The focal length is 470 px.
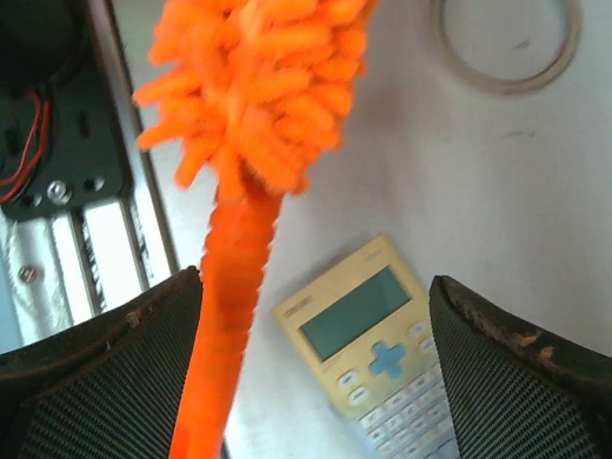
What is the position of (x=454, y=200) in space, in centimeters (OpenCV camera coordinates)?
(8.8, -1.7, 27.4)

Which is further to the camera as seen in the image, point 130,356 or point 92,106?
point 92,106

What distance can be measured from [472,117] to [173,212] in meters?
0.187

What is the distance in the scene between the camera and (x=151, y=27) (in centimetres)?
28.1

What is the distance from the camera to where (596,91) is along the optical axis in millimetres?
280

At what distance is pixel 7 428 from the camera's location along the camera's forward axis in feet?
0.210

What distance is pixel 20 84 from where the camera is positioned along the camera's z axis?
255mm

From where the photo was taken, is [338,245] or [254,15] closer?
[254,15]

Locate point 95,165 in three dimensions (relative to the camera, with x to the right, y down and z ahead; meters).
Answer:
(-0.118, -0.036, 0.264)

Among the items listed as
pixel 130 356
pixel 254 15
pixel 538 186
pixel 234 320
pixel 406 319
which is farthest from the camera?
pixel 538 186

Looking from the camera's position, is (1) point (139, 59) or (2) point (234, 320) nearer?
(2) point (234, 320)

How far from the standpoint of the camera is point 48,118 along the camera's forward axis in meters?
0.266

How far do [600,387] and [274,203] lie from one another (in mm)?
113

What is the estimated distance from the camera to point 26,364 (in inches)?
3.02

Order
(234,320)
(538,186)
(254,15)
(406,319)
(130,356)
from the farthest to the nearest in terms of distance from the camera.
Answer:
(538,186)
(406,319)
(234,320)
(254,15)
(130,356)

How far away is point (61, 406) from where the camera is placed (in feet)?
0.246

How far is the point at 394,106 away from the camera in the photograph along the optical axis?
0.912 ft

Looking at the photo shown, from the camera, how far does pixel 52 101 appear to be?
0.874 feet

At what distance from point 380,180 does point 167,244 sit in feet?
0.424

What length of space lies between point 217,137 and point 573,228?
0.751 ft

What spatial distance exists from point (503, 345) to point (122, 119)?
0.821ft

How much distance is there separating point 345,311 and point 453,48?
0.172m

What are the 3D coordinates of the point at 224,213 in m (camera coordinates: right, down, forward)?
(-0.027, -0.005, 0.157)
